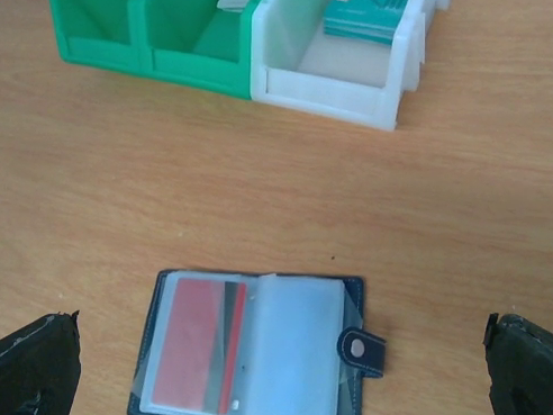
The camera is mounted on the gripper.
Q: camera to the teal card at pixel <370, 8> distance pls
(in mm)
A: Approximately 378 mm.
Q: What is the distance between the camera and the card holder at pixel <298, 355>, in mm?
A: I'd say 285 mm.
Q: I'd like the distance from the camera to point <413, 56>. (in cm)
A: 29.9 cm.
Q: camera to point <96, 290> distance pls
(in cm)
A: 36.3 cm or so.
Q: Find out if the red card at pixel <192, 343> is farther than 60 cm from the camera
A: No.
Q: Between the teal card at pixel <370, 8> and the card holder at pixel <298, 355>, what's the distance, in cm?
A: It comes to 29.3 cm.
